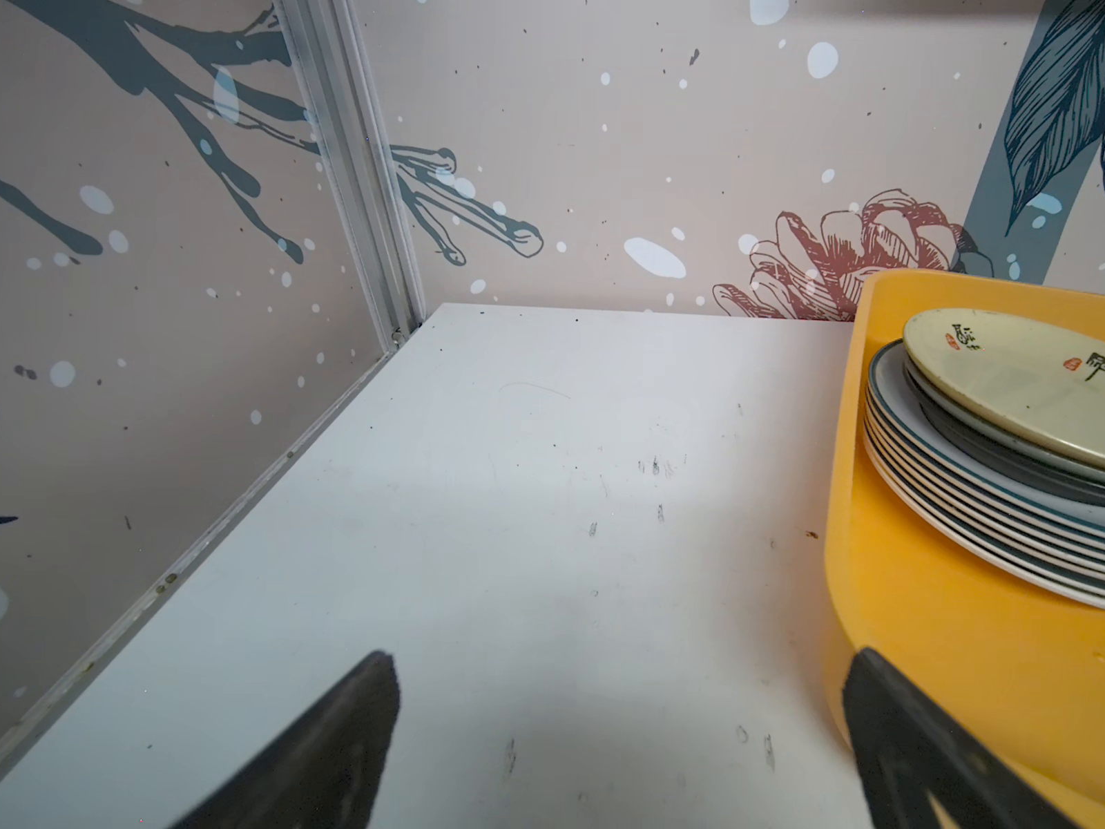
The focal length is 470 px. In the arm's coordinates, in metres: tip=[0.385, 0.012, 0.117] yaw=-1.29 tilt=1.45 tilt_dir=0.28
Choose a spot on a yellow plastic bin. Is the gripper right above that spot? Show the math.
Yellow plastic bin: at (997, 681)
Going straight down, the gripper lands: below the image
Error right in the image ≈ 0.159 m
Error up in the image ≈ 0.050 m
Image right, in the arm's axes = (cos(yaw), sin(yaw)) = (cos(-1.29), sin(-1.29)) = (0.277, -0.961)
Image up, in the arm's axes = (-sin(yaw), cos(yaw)) = (0.961, 0.277)
Move = error right * image right + error up * image up = 0.159 * (0.277, -0.961) + 0.050 * (0.961, 0.277) = (0.092, -0.139) m
Target = tip + move = (0.385, 0.012) + (0.092, -0.139) = (0.477, -0.127) m
Length of the move = sqrt(0.092^2 + (-0.139)^2) = 0.167 m
Lined up (within 0.02 m)? 0.167 >= 0.02, so no
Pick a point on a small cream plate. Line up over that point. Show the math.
Small cream plate: at (1083, 400)
Going straight down, the gripper lands: below the image
Error right in the image ≈ 0.262 m
Error up in the image ≈ 0.164 m
Image right, in the arm's axes = (cos(yaw), sin(yaw)) = (cos(-1.29), sin(-1.29)) = (0.277, -0.961)
Image up, in the arm's axes = (-sin(yaw), cos(yaw)) = (0.961, 0.277)
Move = error right * image right + error up * image up = 0.262 * (0.277, -0.961) + 0.164 * (0.961, 0.277) = (0.230, -0.206) m
Target = tip + move = (0.385, 0.012) + (0.230, -0.206) = (0.615, -0.194) m
Length of the move = sqrt(0.230^2 + (-0.206)^2) = 0.309 m
Already lined up (within 0.02 m)? 0.309 >= 0.02, so no
